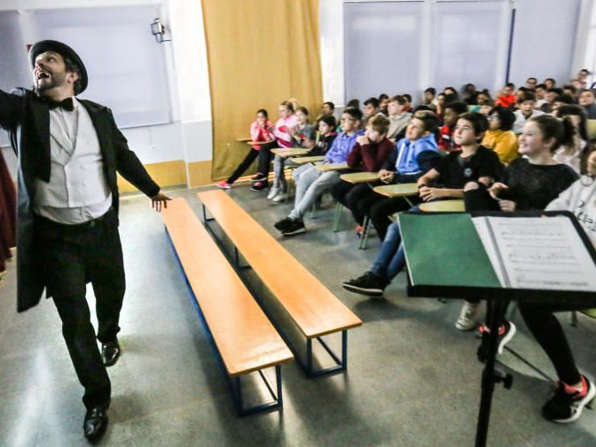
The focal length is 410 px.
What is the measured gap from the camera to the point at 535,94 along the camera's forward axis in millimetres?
6499

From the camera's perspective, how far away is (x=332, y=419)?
5.72 feet

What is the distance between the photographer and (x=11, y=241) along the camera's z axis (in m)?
3.46

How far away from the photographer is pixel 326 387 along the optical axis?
193 cm

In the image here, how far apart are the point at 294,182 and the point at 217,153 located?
4.47ft

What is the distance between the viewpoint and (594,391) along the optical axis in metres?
1.85

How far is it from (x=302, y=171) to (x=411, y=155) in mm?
1321

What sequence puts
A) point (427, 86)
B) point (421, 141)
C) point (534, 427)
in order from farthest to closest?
point (427, 86) > point (421, 141) > point (534, 427)

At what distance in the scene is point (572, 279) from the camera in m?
1.01

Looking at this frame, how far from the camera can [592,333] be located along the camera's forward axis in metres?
2.38

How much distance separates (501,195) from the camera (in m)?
2.52

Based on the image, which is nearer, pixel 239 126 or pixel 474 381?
pixel 474 381

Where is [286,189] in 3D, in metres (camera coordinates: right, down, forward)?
(-0.17, -0.42, 5.05)

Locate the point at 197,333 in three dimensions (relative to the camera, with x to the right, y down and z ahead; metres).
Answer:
(-0.58, 0.63, 2.33)

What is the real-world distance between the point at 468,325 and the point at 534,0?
24.3ft

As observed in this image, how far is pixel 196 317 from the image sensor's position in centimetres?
250

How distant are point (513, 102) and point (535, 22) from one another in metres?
1.89

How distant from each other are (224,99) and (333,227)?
2.66 metres

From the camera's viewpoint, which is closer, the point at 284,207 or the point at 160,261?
the point at 160,261

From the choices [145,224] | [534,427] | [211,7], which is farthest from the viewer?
[211,7]

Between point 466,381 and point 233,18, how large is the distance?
16.4 feet

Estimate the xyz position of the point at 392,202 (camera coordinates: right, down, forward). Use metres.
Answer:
(0.68, -0.16, 3.20)

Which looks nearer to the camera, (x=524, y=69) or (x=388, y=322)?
(x=388, y=322)
